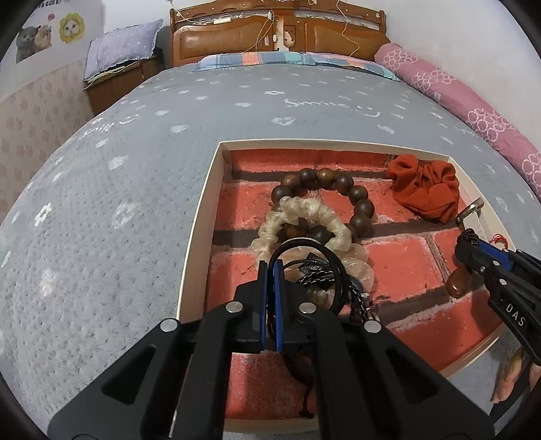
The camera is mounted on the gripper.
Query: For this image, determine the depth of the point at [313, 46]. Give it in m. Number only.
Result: 1.165
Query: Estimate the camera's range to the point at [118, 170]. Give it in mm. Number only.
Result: 242
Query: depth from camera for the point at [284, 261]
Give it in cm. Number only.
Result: 13.4
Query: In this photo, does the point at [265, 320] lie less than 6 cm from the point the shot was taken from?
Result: no
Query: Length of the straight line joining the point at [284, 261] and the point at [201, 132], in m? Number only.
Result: 0.271
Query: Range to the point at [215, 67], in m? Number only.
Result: 0.914
